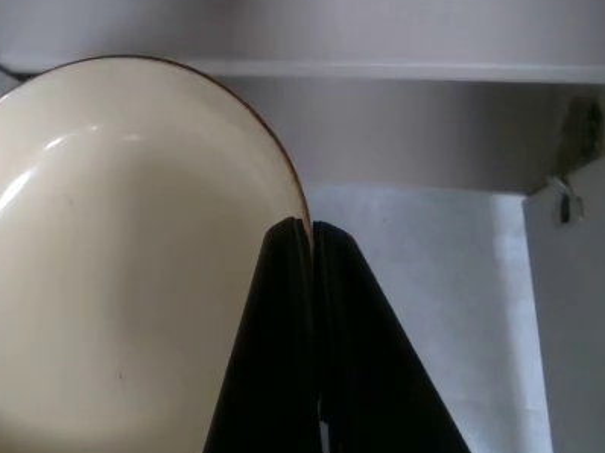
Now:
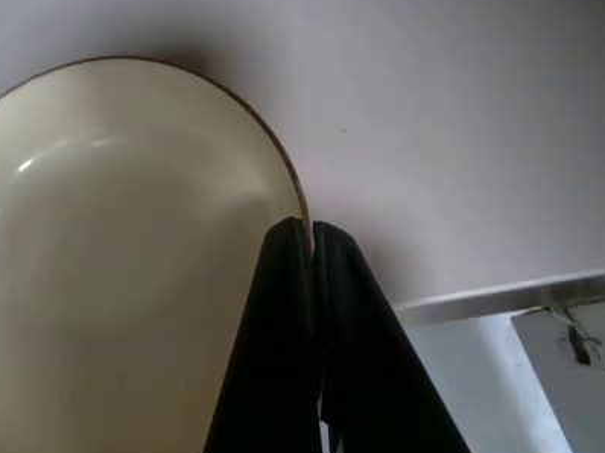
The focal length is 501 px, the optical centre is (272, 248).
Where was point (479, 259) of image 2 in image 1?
[508, 50]
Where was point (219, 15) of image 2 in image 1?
out of view
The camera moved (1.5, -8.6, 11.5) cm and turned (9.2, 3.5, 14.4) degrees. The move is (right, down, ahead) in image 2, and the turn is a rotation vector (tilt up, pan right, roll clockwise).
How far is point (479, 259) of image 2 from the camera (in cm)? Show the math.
Same point in image 1: (508, 50)
Lens distortion: small
With the camera's turn undone = (508, 50) rotated by (-9.2, -3.5, -14.4) degrees = (418, 97)
Disparity in y = 97 − 259 = -162 px
Pixels from centre = 97 − 248 = -151 px
Depth = (focal length × move down − pixels from centre × move ahead) ÷ disparity = (501 × (-8.6) − (-151) × 11.5) ÷ (-162) = (-4308.6 − (-1736.5)) ÷ (-162) = -2572.1 ÷ (-162) = 15.9 cm
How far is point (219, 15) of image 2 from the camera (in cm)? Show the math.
Same point in image 1: out of view, so can't triangulate
Estimated depth ≈ 19.0 cm
